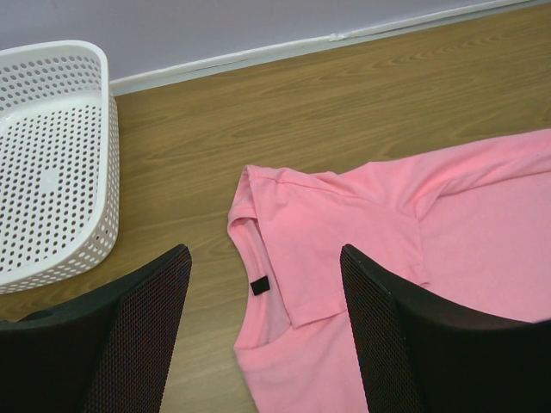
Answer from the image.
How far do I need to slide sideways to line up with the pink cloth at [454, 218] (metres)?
right: 0.224 metres
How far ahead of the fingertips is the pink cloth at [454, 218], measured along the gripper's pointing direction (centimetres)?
17.1 centimetres
